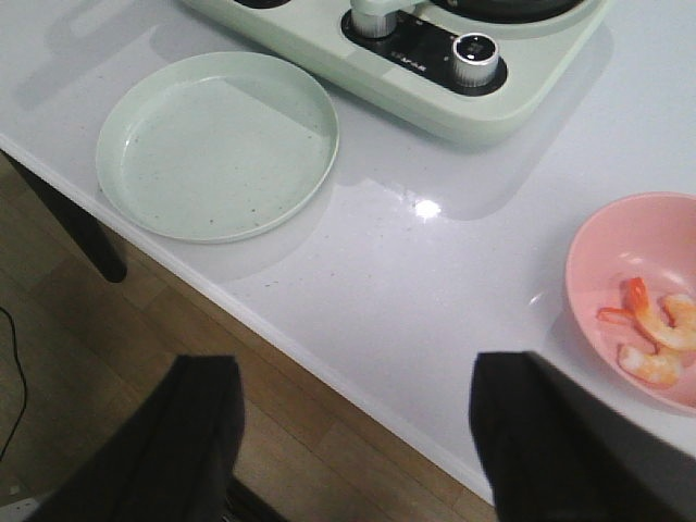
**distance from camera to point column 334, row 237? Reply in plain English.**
The distance between the camera and point column 334, row 237 comes out to 15.3 inches.

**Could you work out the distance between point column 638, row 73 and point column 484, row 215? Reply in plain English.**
Between point column 638, row 73 and point column 484, row 215, the distance is 7.9 inches.

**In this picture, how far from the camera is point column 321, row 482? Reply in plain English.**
The range from the camera to point column 321, row 482 is 40.3 inches.

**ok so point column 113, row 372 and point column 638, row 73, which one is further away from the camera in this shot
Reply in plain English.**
Given point column 113, row 372 and point column 638, row 73, the farther one from the lens is point column 113, row 372.

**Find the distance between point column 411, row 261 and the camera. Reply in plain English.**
Point column 411, row 261 is at a depth of 14.9 inches.

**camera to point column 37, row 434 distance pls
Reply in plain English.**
The camera sees point column 37, row 434 at a depth of 43.5 inches.

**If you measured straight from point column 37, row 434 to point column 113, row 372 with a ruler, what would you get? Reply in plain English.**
A string stretched from point column 37, row 434 to point column 113, row 372 would measure 7.2 inches.

